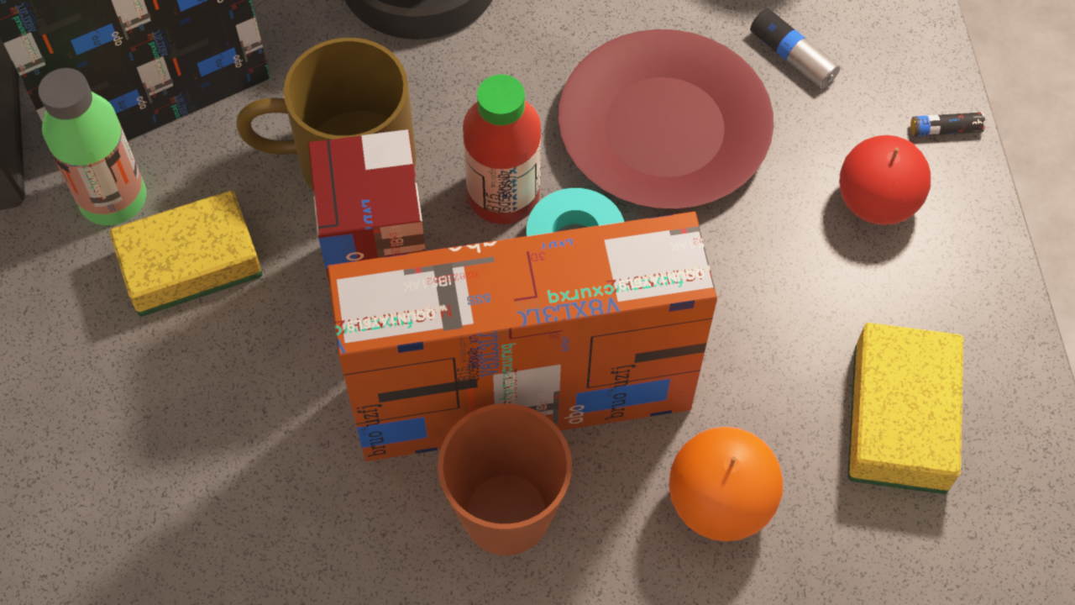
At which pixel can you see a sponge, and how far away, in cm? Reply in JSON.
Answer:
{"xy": [906, 408], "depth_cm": 96.8}

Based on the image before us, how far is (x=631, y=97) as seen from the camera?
111.2 centimetres

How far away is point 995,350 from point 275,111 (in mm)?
502

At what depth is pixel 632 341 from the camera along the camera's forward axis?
2.940ft

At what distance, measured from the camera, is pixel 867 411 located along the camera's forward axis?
967 mm

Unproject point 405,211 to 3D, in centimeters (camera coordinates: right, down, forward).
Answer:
(-7.9, -5.5, 92.9)

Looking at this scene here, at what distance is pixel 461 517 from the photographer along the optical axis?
0.897m

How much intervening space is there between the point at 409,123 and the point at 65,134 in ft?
0.724

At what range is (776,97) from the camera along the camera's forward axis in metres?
1.118

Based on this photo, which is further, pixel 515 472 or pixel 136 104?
pixel 136 104

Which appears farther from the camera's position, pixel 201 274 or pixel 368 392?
pixel 201 274

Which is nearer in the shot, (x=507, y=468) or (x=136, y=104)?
(x=507, y=468)

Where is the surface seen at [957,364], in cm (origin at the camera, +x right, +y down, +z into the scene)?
(26.6, 3.9, 98.3)

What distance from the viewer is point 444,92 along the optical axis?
44.02 inches

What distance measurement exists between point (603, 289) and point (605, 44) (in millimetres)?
308

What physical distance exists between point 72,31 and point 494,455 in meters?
0.377

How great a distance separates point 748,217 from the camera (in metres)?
1.072

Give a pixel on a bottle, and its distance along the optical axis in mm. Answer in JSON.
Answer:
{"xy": [502, 151], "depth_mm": 992}

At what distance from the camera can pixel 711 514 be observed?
36.18 inches
